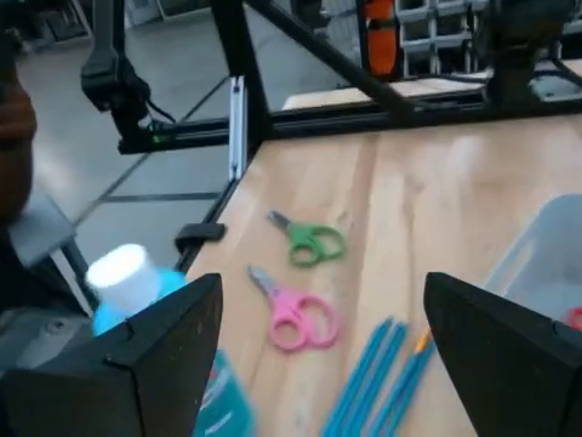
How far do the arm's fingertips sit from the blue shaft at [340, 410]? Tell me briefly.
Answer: Measured from the fingertips, the blue shaft at [340, 410] is 19.1 cm away.
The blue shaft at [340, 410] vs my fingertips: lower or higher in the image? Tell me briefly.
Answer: In the image, the blue shaft at [340, 410] appears lower than the fingertips.
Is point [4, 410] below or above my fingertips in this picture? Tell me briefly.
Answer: In the picture, point [4, 410] is below the fingertips.
